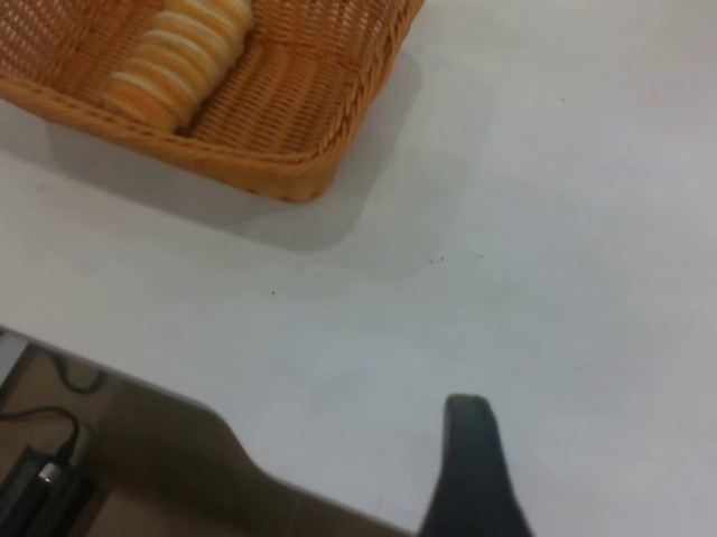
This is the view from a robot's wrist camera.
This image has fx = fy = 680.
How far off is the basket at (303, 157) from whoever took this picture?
Looks like 40.5 cm.
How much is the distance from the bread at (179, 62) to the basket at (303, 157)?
I get 15.0 cm.
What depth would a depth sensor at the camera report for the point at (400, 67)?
I'd say 56.7 cm.
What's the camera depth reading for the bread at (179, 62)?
Estimated at 48.8 cm.
